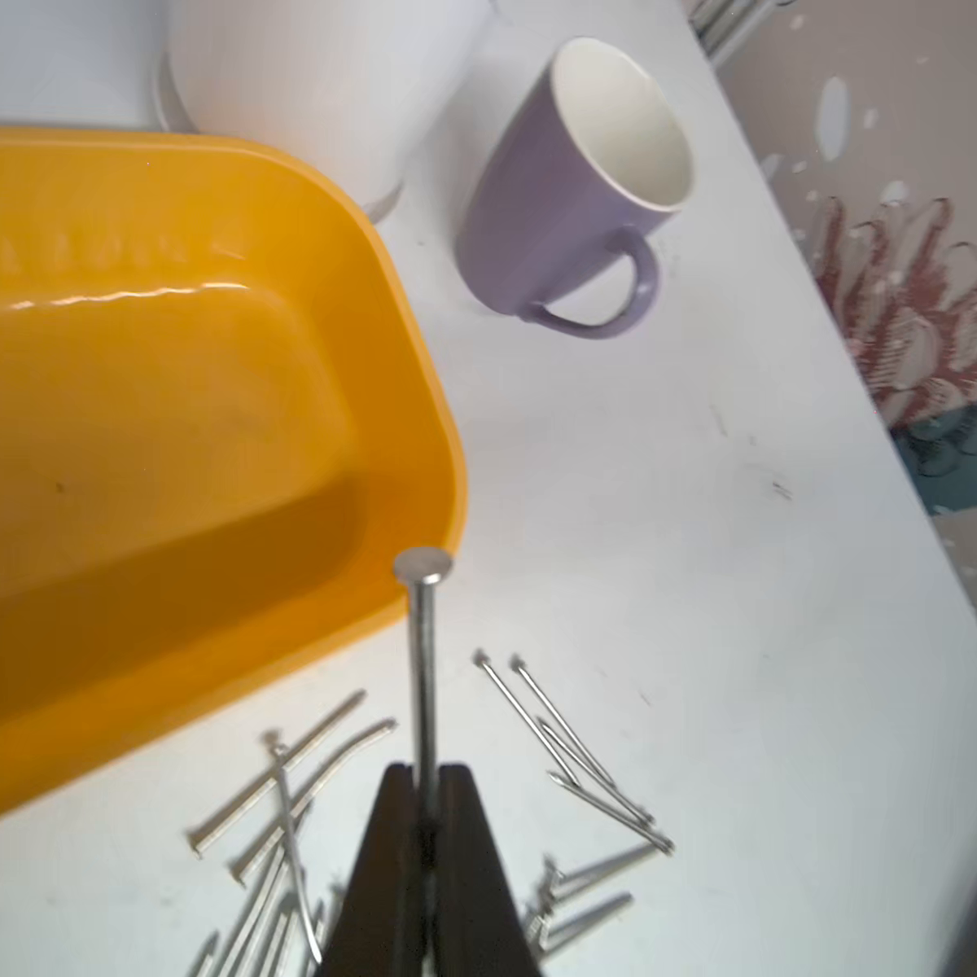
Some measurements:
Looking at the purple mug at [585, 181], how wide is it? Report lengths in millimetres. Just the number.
82

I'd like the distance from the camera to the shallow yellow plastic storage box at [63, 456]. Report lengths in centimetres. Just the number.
19.5

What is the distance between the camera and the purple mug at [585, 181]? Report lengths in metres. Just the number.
0.222

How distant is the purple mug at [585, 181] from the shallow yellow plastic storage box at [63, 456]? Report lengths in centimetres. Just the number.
22.1

